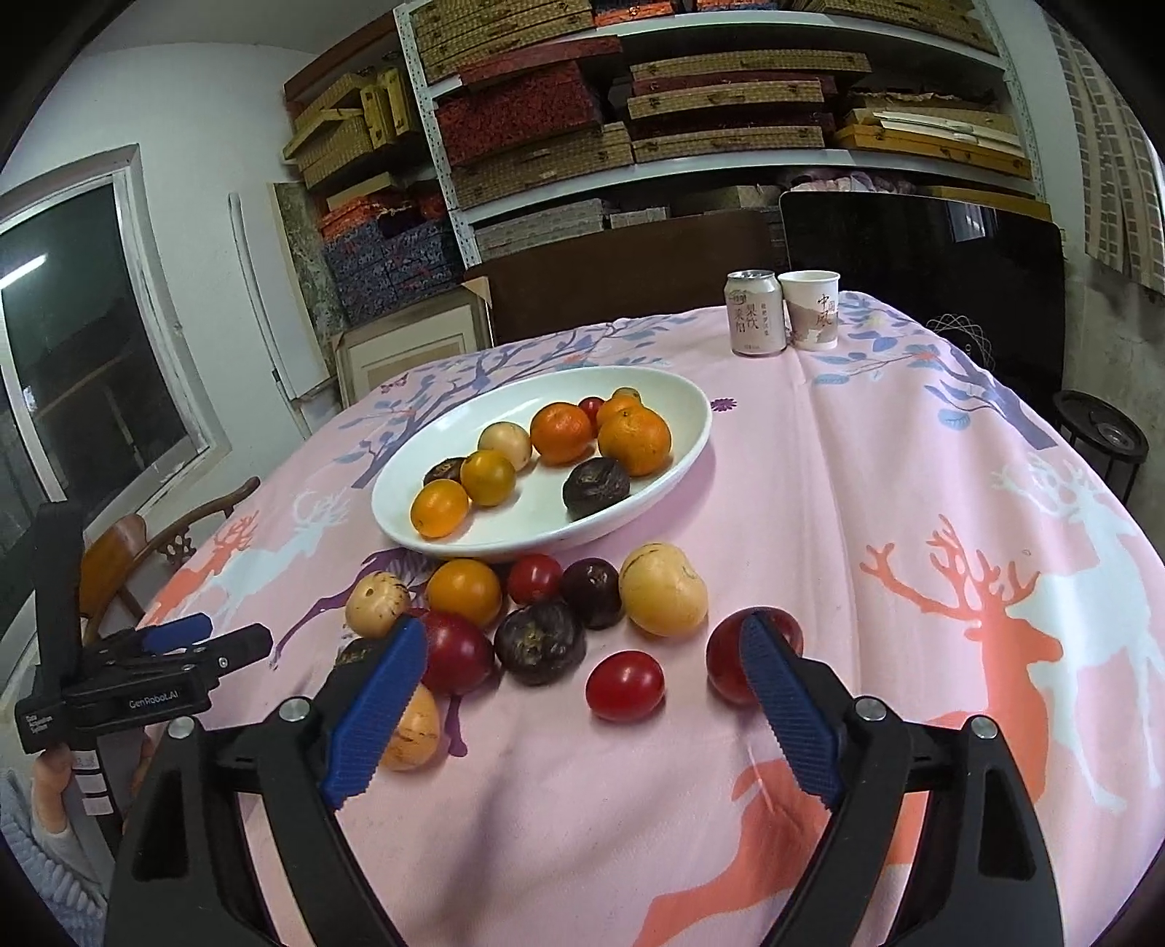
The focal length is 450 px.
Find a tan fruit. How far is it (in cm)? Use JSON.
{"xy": [662, 588], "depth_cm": 18.0}
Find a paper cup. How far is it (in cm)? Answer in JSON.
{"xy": [811, 310], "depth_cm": 40.9}
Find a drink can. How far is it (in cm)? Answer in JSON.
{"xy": [756, 312], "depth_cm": 42.3}
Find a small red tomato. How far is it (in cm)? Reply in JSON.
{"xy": [625, 685], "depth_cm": 15.7}
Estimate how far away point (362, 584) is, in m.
0.229
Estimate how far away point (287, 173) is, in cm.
107.2
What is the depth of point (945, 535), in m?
0.180
